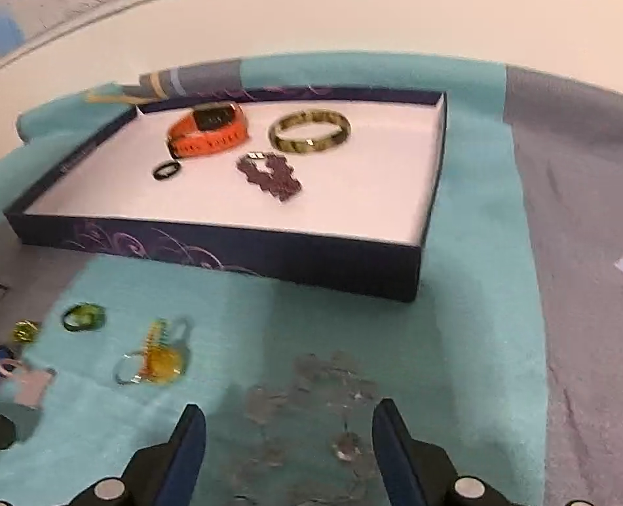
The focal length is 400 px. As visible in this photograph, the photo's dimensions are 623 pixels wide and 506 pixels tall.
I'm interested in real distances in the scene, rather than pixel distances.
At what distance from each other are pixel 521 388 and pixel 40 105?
688 millimetres

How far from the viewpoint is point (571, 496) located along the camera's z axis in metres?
0.095

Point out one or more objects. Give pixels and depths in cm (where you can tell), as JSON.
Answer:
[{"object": "teal patterned blanket", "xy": [480, 267], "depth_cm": 18.2}, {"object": "braided cord", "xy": [25, 381]}]

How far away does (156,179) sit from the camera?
0.939 ft

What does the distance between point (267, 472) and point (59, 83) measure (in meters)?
0.608

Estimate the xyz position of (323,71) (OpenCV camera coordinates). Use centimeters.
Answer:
(1.3, -17.4, 35.7)

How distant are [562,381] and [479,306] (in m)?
0.050

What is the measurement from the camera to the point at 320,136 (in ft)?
0.977

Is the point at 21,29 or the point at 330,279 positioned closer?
the point at 330,279

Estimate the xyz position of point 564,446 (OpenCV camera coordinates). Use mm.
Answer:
(92, 64, 109)

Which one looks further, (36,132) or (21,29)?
(36,132)

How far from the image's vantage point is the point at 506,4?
273mm

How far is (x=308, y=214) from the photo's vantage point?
225 millimetres

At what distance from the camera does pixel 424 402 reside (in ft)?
0.437

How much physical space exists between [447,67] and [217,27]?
23.6cm

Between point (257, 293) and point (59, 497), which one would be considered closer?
point (59, 497)

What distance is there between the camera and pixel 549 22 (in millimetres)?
266

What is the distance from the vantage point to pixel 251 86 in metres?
0.385
